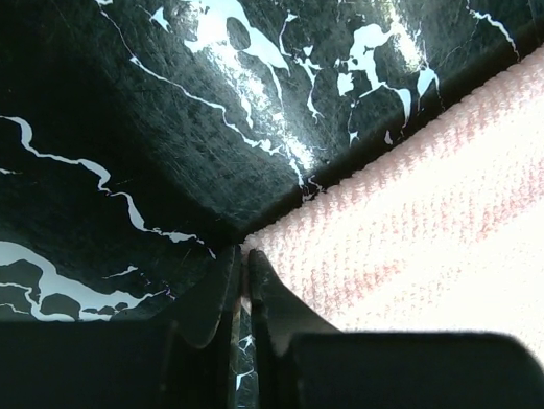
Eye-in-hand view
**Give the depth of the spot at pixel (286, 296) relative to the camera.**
9.6 cm

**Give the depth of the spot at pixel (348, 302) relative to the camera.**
17.8 cm

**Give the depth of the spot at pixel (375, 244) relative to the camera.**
16.9 cm

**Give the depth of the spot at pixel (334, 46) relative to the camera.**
13.3 cm

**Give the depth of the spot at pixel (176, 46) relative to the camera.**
11.5 cm

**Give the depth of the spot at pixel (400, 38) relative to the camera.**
14.1 cm

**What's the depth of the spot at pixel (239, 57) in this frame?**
12.3 cm

